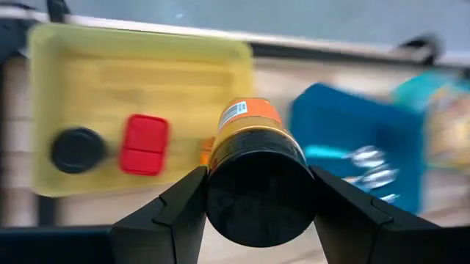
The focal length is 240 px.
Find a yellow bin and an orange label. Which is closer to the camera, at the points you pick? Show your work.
Yellow bin: pixel (111, 73), depth: about 33.1 cm
Orange label: pixel (245, 107), depth: about 13.3 cm
Compare the depths: 13.3 < 33.1
Answer: orange label
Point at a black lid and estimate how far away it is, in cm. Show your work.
Location: (78, 149)
Opposite edges: (78, 127), (78, 172)
Span in pixels = 172 - 127 = 45 px
Physical span: about 4.7 cm
Distance = focal length * physical span / span in pixels = 240 * 4.7 / 45 = 25.1 cm
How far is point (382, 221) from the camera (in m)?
0.061
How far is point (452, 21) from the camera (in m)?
0.624
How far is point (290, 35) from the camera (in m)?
0.435
